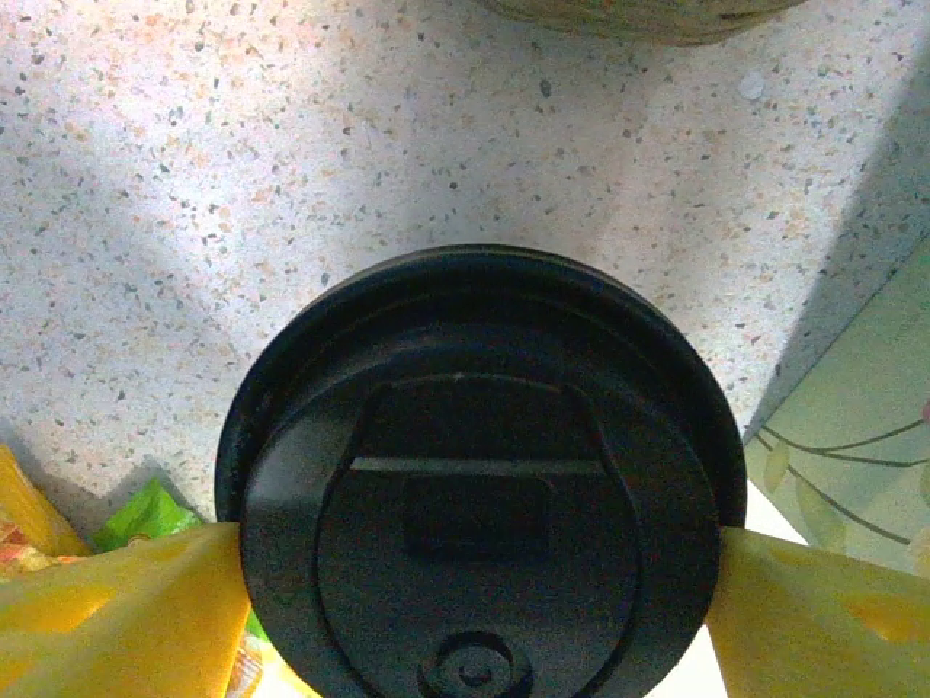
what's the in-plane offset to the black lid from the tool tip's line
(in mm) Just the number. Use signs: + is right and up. [1, 22]
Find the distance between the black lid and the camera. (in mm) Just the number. 80
